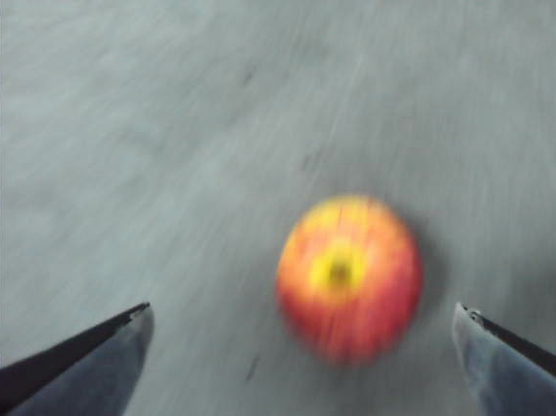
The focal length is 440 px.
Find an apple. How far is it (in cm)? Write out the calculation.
Pixel: (349, 267)
Opposite edges: (294, 227), (405, 329)
Size in pixels = sqrt((405 - 294)^2 + (329 - 227)^2) = 151 px
Real size: about 6.8 cm
Distance = focal length * real size / size in pixels = 440 * 6.8 / 151 = 19.8 cm
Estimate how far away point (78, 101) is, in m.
0.300
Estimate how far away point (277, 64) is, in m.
0.290
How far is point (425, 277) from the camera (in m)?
0.245
